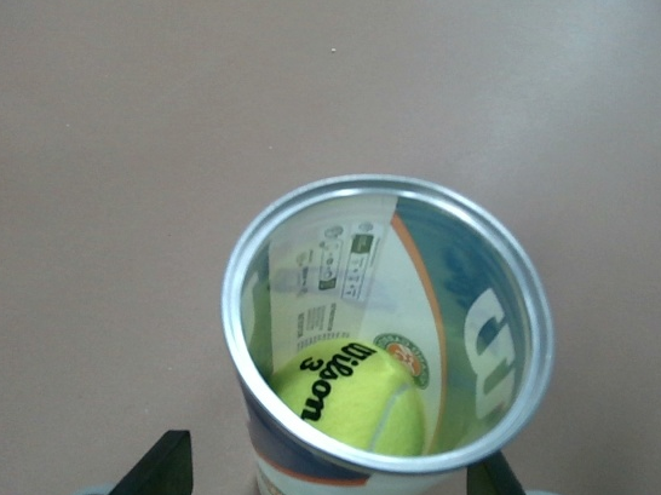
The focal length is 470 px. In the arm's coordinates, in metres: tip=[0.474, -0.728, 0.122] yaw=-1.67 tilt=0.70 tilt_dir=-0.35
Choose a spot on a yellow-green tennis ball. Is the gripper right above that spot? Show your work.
Yellow-green tennis ball: at (354, 401)
Going straight down, the gripper lands at: (330, 460)
Offset right in the picture ≈ 0.007 m
Offset up in the picture ≈ 0.018 m
Picture right, in the arm's axes = (cos(yaw), sin(yaw)) = (cos(-1.67), sin(-1.67)) = (-0.099, -0.995)
Picture up, in the arm's axes = (-sin(yaw), cos(yaw)) = (0.995, -0.099)
Move = offset right * picture right + offset up * picture up = 0.007 * (-0.099, -0.995) + 0.018 * (0.995, -0.099) = (0.017, -0.009) m
Goal = tip + move = (0.474, -0.728) + (0.017, -0.009) = (0.491, -0.737) m
Distance to move = sqrt(0.017^2 + (-0.009)^2) = 0.019 m
Lined up (within 0.02 m)? 0.019 < 0.02, so yes
